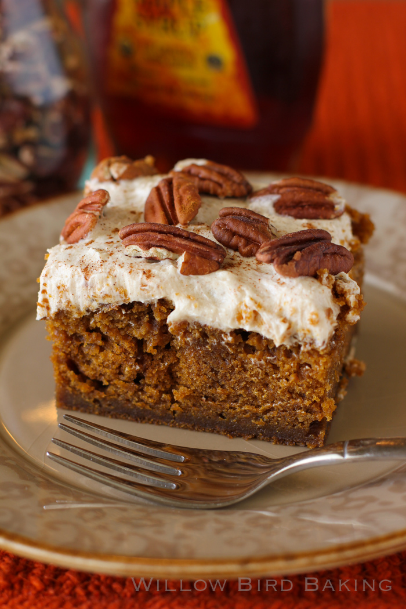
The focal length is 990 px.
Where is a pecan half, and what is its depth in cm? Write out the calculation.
Location: (174, 246)
Endpoints: (120, 231), (223, 260)
Size in the image = √((223 - 120)² + (260 - 231)²) = 107 px
True size ≈ 2.7 cm
Distance = focal length · true size / size in the image = 990 · 2.7 / 107 = 25.0 cm
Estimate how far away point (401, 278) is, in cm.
32.3
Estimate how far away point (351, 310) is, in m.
0.24
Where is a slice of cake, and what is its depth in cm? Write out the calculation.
Location: (205, 301)
Endpoints: (42, 281), (358, 318)
Size in the image = √((358 - 42)² + (318 - 281)²) = 318 px
True size ≈ 8.2 cm
Distance = focal length · true size / size in the image = 990 · 8.2 / 318 = 25.5 cm
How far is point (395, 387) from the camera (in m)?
0.27
